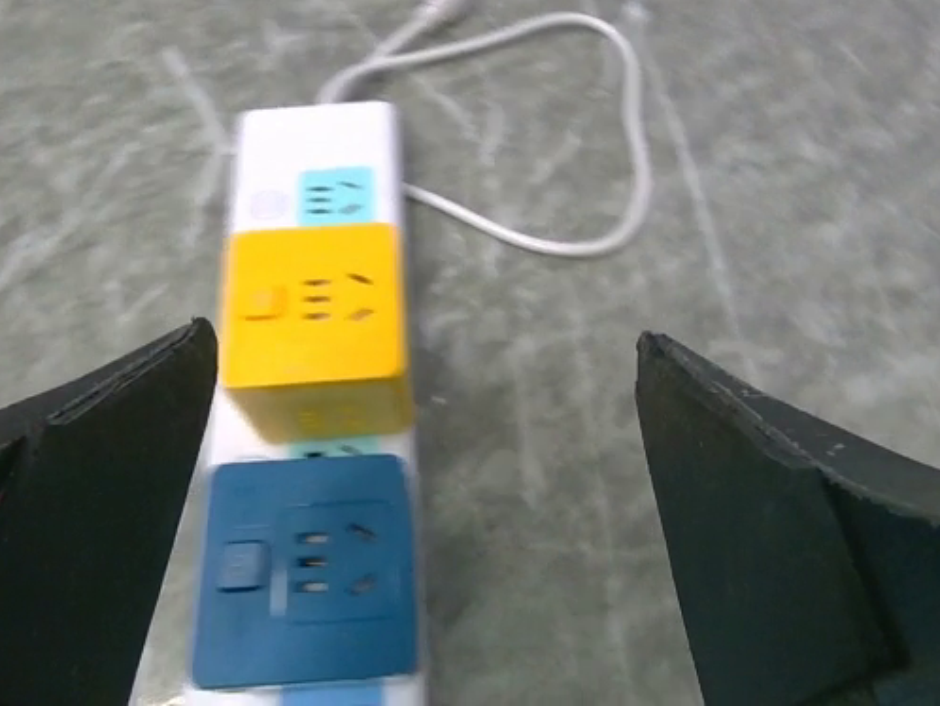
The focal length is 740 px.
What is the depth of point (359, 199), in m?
0.34
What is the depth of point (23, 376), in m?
0.33
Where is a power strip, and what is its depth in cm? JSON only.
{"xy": [312, 403], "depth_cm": 24.8}
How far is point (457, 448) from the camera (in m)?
0.31
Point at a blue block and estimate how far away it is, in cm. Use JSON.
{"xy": [308, 606], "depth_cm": 19.8}
